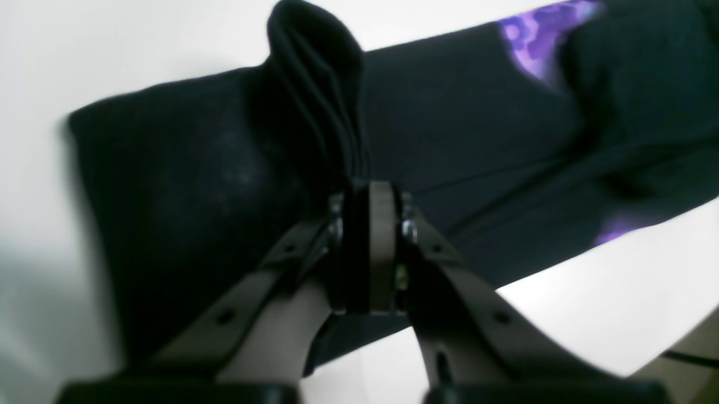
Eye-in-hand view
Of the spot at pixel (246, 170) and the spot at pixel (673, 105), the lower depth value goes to the spot at pixel (246, 170).
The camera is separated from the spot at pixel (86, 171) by one hundred forty-three millimetres.
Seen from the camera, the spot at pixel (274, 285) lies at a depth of seventy-one millimetres.
